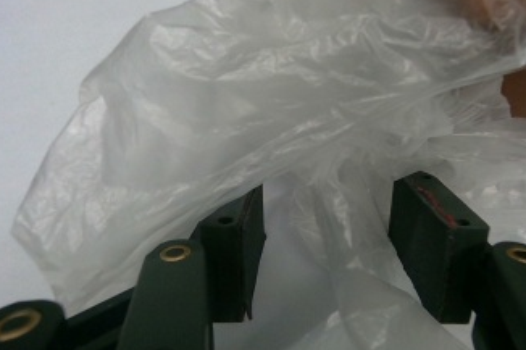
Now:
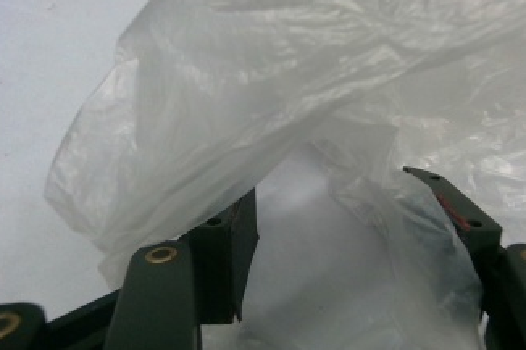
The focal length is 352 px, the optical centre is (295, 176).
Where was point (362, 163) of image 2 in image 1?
hidden
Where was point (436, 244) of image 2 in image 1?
moved
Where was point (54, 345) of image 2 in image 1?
on the gripper
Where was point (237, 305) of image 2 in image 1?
on the gripper
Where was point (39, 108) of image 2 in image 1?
out of view
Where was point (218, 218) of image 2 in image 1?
on the gripper
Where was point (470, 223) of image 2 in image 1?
on the gripper
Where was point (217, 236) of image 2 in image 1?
on the gripper
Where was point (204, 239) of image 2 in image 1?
on the gripper
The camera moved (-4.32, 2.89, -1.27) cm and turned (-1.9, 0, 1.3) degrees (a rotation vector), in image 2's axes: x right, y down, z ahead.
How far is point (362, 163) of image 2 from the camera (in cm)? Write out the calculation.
Same point in image 1: hidden, so can't triangulate
Depth ≈ 11.2 cm
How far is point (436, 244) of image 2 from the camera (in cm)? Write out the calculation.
Same point in image 1: it moved, so can't triangulate
Depth ≈ 7.9 cm
